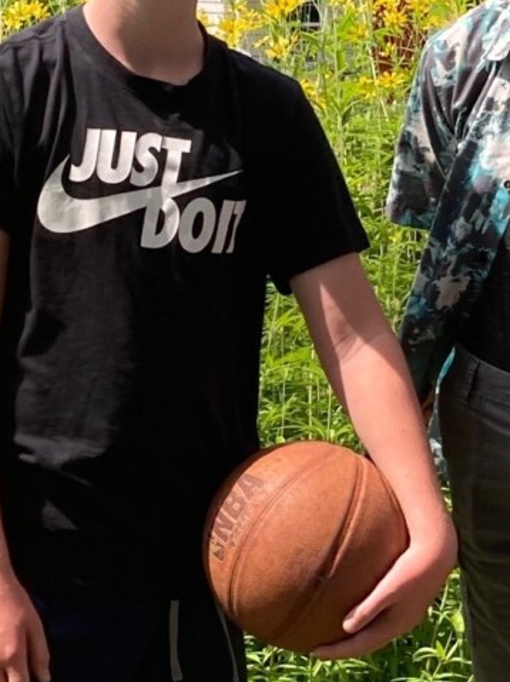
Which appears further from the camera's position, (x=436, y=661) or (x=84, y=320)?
(x=436, y=661)

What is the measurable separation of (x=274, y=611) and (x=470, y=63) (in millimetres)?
1012

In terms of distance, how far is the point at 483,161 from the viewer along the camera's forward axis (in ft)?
8.33

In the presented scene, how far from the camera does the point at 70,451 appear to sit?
225cm

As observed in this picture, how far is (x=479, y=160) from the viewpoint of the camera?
255 centimetres

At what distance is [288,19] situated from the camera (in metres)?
3.82

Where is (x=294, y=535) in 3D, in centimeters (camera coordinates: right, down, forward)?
(6, 29, 222)

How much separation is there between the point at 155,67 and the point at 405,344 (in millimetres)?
675

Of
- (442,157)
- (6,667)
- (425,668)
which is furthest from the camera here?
(425,668)

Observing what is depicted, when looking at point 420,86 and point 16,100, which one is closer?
point 16,100

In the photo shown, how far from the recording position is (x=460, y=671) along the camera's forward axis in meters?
3.23

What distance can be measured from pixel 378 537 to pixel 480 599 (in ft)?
1.51

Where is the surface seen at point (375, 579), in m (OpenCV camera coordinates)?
(0.18, 0.36, 2.26)

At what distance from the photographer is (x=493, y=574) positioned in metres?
2.60

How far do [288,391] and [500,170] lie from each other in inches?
40.9

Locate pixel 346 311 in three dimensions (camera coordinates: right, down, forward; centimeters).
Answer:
(15, -5, 244)

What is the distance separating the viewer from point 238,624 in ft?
7.72

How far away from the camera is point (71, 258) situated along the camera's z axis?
2.23 meters

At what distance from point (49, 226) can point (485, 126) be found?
0.78 metres

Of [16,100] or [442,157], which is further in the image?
[442,157]

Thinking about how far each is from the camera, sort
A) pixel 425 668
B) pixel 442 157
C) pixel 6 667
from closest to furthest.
1. pixel 6 667
2. pixel 442 157
3. pixel 425 668

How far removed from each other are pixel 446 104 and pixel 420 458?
66cm

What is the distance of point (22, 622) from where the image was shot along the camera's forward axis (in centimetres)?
220
